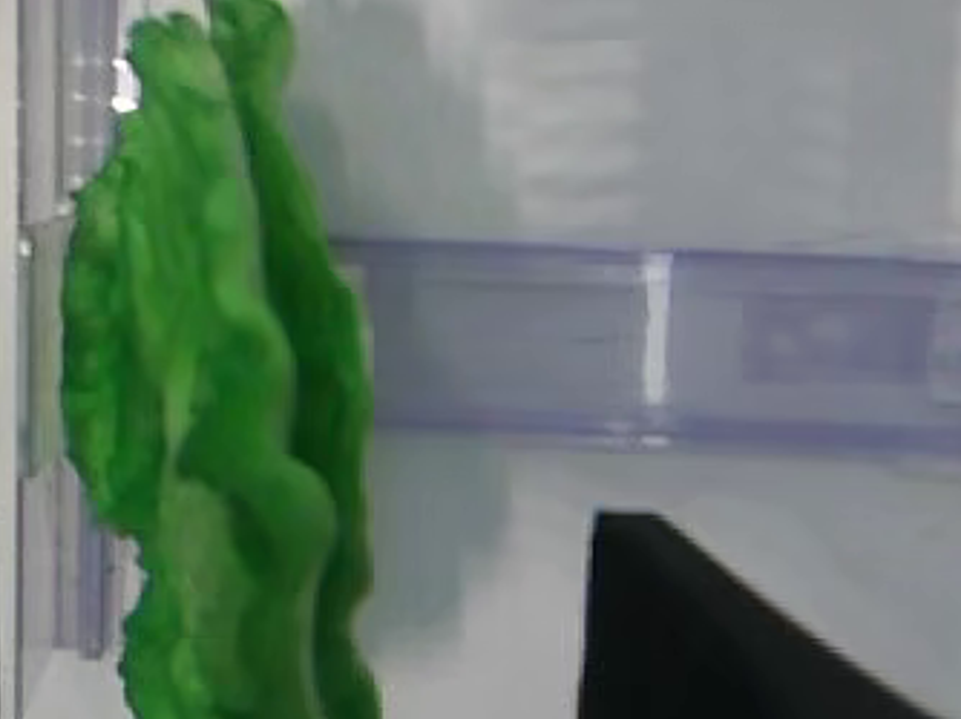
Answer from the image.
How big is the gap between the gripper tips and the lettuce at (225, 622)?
I estimate 3.1 centimeters.
